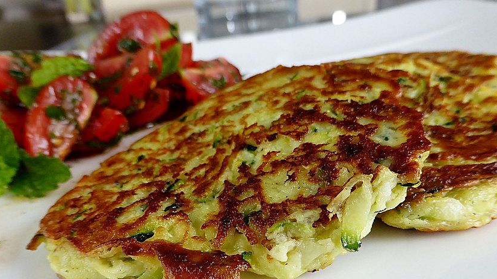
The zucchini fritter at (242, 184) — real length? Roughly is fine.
around 95 millimetres
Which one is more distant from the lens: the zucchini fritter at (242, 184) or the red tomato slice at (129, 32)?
the red tomato slice
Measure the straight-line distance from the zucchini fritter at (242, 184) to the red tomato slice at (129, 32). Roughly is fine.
around 113 millimetres
